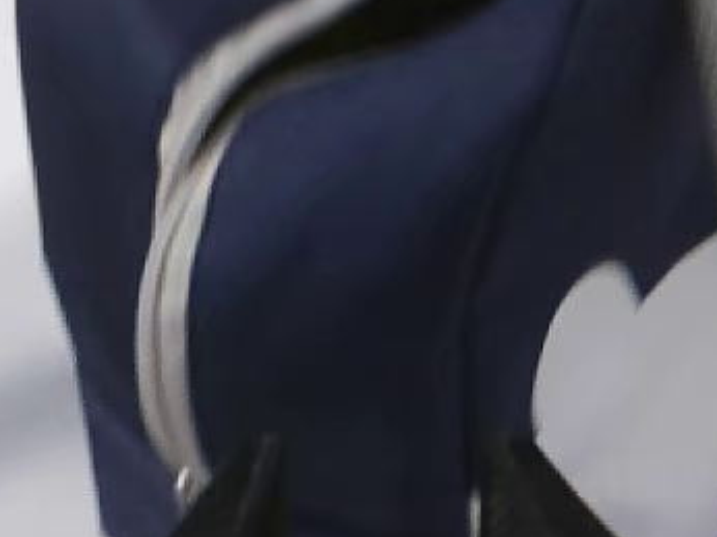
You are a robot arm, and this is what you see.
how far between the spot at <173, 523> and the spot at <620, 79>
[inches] Approximately 5.8 in.
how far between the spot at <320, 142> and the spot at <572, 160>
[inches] Approximately 1.5 in.
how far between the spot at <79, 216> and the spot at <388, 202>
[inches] Approximately 2.8 in.
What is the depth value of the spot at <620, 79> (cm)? Approximately 15.6 cm.
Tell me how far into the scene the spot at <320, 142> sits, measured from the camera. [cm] Approximately 15.4 cm.
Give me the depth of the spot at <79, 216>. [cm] Approximately 19.1 cm.
